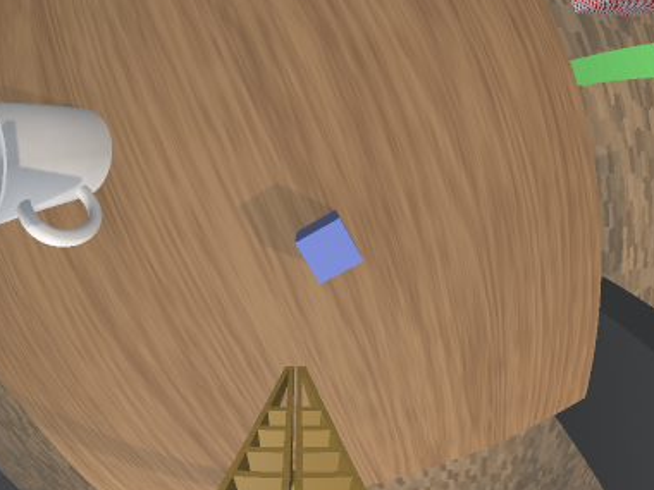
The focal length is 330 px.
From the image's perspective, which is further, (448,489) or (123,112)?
(448,489)

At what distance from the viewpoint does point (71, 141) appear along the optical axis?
0.484 ft

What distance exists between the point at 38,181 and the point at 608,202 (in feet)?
6.041

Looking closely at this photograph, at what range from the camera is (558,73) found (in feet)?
0.626

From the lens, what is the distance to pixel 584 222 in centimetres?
22.4

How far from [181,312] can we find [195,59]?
0.608 ft

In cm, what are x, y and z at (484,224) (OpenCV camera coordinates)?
(11.5, -1.7, 22.2)

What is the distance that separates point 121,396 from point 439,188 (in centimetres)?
33.8

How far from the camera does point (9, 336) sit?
23.2cm

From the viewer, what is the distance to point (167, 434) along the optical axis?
26.8cm

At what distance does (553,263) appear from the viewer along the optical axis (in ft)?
0.764

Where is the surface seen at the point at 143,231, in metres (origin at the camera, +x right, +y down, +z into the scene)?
(-0.132, -0.012, 0.212)

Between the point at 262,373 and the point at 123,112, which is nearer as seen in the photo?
the point at 123,112

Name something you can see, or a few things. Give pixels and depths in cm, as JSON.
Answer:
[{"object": "block", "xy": [327, 246], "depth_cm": 19.1}, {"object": "mug", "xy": [33, 165], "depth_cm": 11.8}]

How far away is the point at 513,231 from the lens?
224mm

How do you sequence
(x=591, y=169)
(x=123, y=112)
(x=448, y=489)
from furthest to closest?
(x=448, y=489), (x=591, y=169), (x=123, y=112)

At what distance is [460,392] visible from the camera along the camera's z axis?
264 millimetres

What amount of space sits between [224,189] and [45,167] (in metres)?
0.116
